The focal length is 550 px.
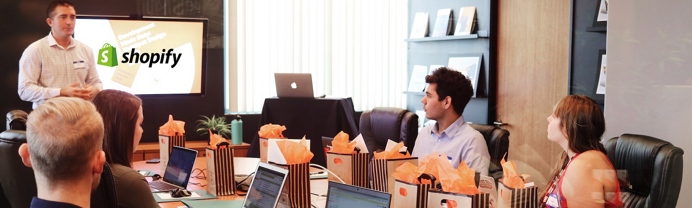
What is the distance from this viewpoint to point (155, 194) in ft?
7.70

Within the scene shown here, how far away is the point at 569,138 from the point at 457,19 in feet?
9.63

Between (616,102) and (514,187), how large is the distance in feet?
5.25

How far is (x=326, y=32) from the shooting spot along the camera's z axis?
5.34 meters

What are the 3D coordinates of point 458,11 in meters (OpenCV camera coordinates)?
(1.01, -0.83, 4.91)

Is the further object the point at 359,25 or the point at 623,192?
the point at 359,25

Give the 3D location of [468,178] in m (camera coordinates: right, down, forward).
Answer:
(0.33, 0.20, 1.50)

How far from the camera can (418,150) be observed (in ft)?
10.1

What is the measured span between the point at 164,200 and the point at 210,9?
9.26ft

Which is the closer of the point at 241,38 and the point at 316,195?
the point at 316,195

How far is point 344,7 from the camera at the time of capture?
17.7ft

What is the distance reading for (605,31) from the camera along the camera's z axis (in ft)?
11.7

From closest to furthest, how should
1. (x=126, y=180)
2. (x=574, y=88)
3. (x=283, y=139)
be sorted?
(x=126, y=180) < (x=283, y=139) < (x=574, y=88)

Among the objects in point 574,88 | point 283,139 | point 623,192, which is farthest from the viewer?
point 574,88

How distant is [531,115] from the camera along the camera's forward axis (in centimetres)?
434

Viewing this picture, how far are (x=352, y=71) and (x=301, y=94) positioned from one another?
1.39m

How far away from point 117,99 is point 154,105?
2.72 metres

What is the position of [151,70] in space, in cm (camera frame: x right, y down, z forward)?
(-162, -28, 456)

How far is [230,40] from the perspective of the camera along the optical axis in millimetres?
4895

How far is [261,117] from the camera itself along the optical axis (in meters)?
4.25

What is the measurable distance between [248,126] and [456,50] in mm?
2004

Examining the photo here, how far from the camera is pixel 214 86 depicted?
4828mm
